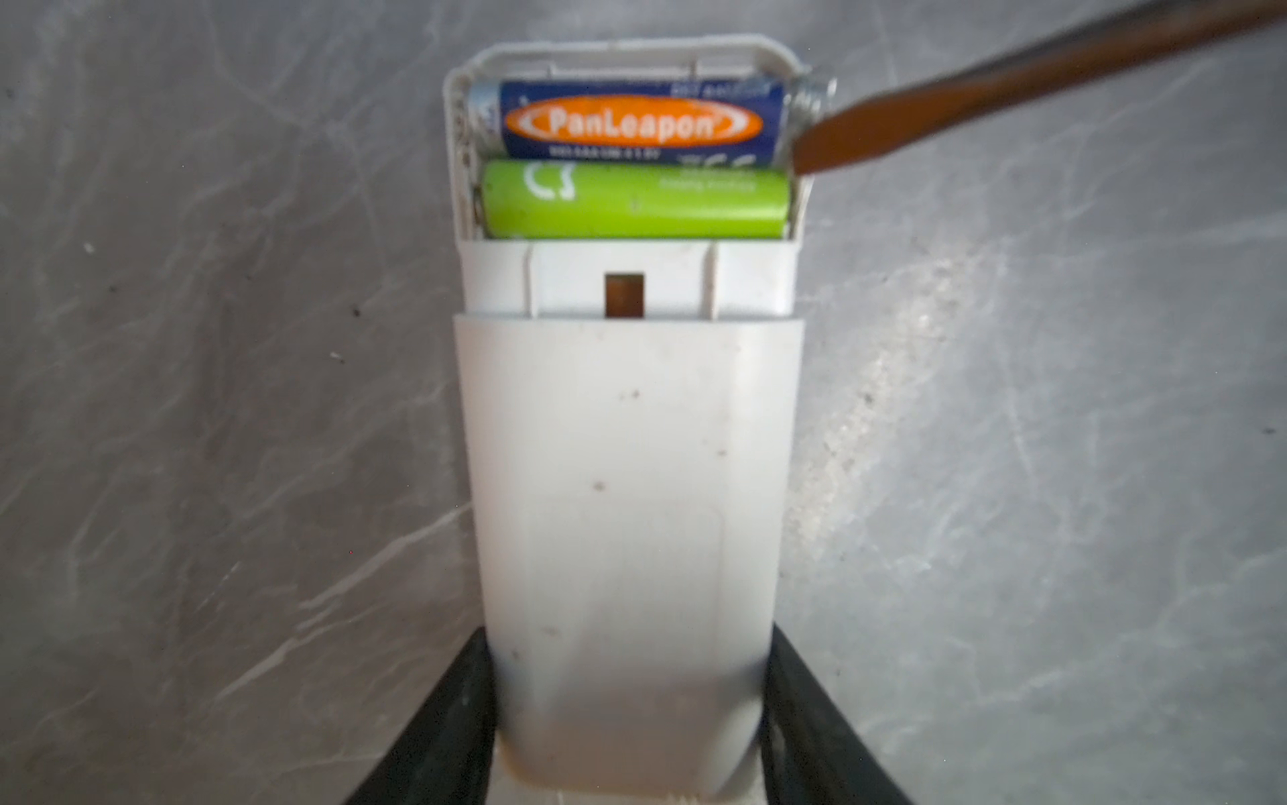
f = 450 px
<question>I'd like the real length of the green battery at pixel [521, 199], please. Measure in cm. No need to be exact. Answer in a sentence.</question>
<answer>That's around 4cm.</answer>
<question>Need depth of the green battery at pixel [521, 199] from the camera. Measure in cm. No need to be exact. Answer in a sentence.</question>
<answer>The green battery at pixel [521, 199] sits about 6cm away.</answer>
